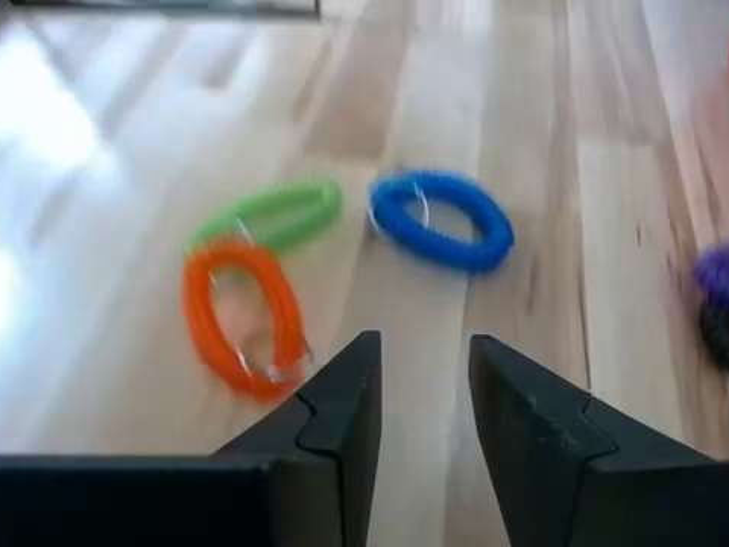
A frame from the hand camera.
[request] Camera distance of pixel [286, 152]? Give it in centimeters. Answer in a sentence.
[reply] The depth is 23.6 cm.
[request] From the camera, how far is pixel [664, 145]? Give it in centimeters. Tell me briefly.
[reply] 22.3 cm, roughly.
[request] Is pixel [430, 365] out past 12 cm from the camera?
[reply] yes
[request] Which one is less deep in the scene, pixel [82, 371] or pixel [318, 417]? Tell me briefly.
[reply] Pixel [318, 417], I think.
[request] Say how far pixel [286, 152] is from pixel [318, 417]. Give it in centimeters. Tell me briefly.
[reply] approx 18.7 cm
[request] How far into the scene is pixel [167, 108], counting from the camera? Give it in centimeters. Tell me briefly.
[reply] Close to 26.1 cm.
